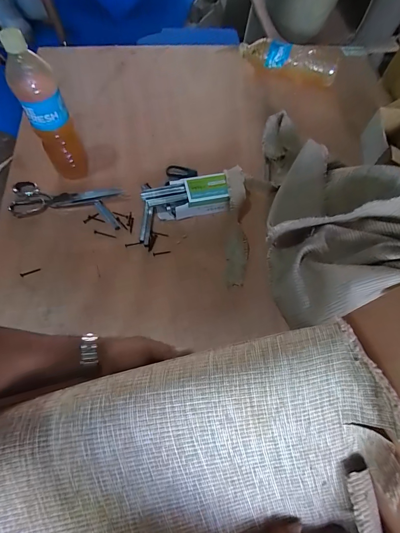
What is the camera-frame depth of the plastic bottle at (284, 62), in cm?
80.7
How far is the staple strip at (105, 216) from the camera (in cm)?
64.0
